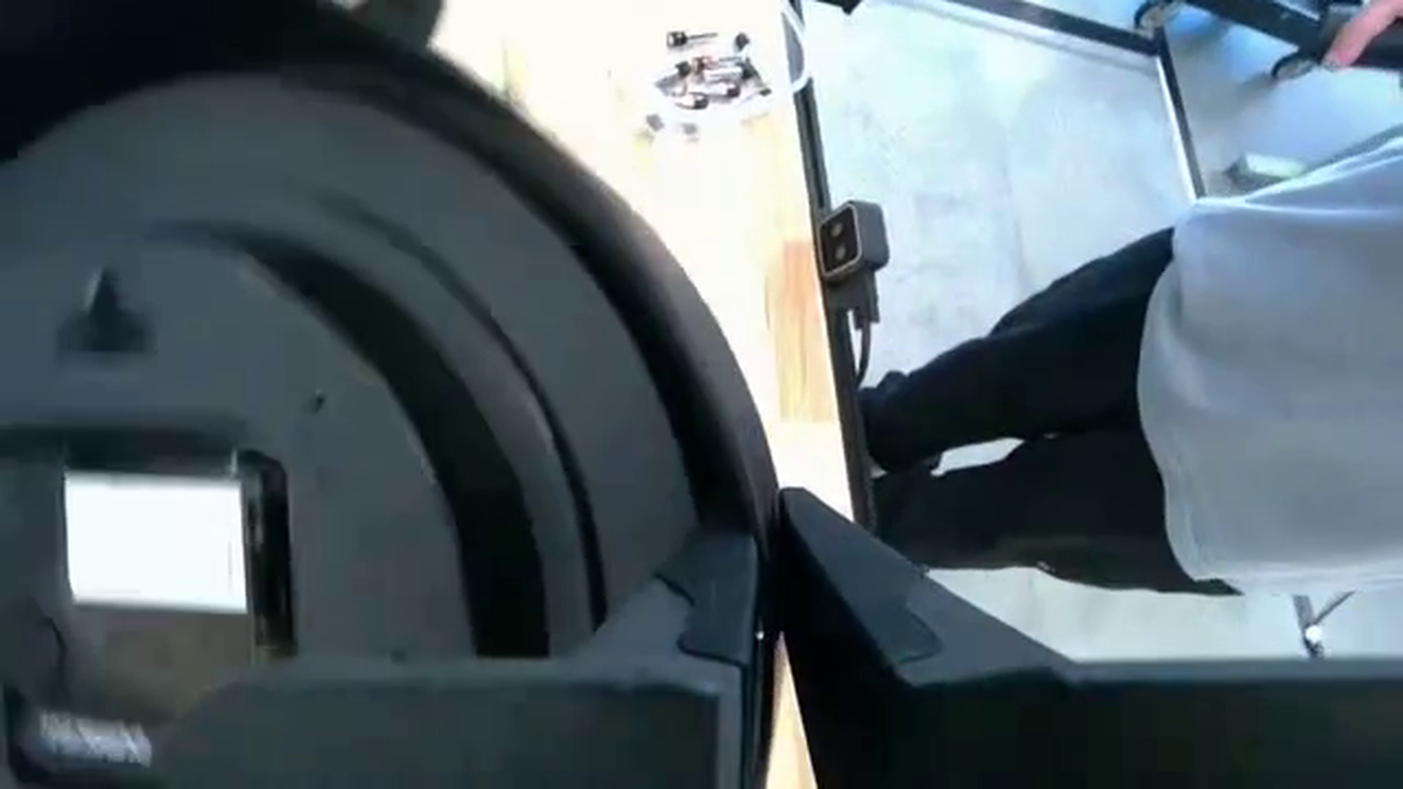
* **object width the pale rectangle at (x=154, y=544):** 2.1 centimeters.
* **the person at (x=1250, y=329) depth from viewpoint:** 63.5 centimeters.
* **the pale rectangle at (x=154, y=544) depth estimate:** 11.3 centimeters.
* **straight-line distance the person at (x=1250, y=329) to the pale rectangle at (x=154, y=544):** 78.6 centimeters.
